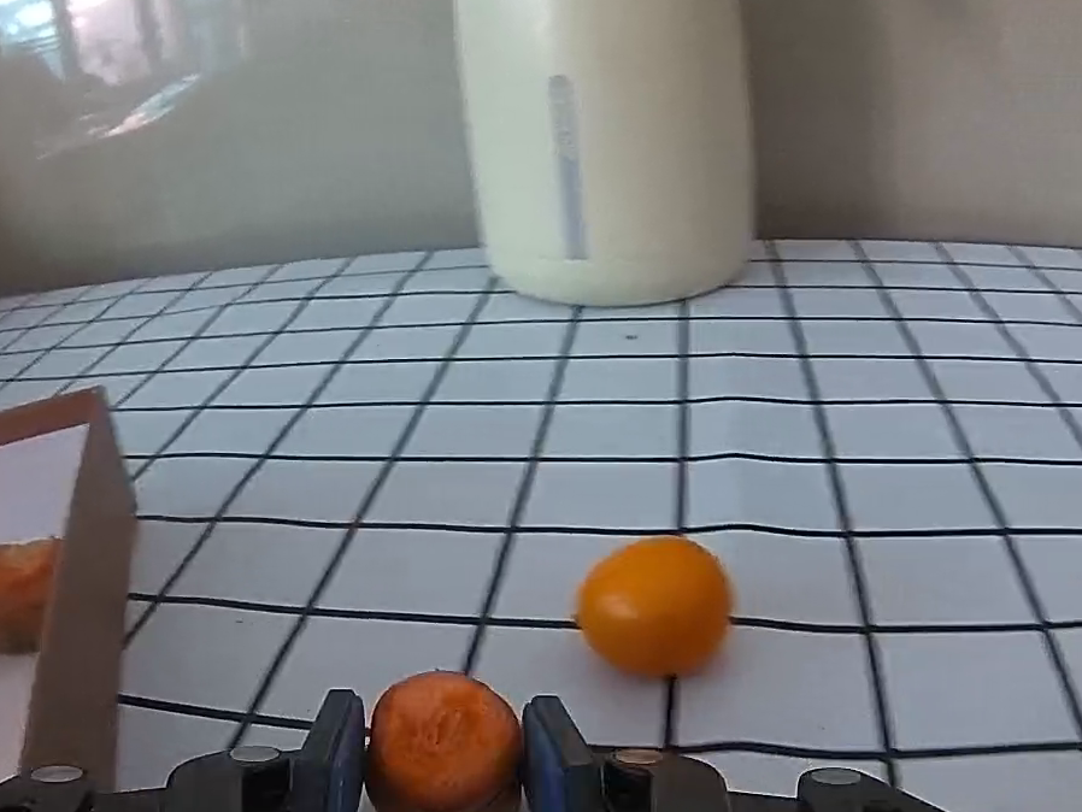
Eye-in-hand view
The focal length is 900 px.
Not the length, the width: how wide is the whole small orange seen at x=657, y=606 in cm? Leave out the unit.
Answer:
3.4
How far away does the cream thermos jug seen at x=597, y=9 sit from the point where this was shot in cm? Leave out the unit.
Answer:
32.0
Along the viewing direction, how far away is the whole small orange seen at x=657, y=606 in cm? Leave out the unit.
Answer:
18.2
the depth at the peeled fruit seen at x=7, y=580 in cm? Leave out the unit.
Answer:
22.0
